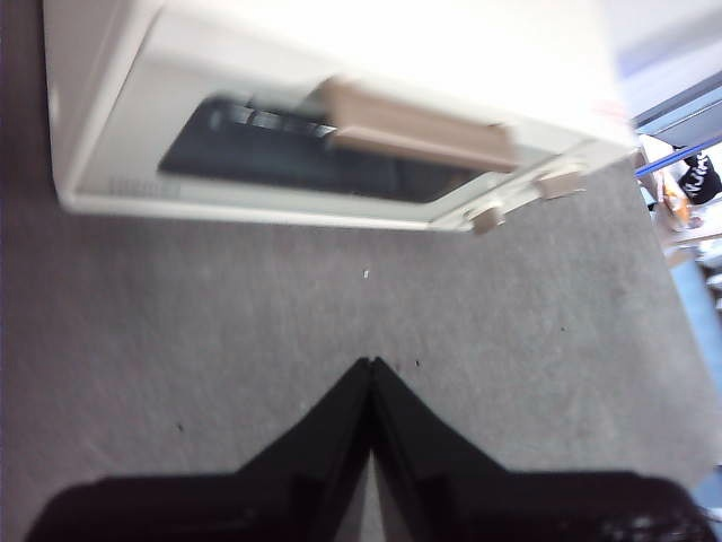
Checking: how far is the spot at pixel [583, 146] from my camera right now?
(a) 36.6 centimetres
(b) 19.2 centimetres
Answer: (a) 36.6 centimetres
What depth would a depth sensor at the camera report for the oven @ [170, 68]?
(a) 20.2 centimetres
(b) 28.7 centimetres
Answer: (a) 20.2 centimetres
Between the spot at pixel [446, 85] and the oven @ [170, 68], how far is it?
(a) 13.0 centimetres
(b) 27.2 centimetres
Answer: (a) 13.0 centimetres
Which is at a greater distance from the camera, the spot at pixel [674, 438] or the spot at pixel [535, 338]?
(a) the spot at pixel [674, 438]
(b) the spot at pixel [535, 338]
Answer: (a) the spot at pixel [674, 438]
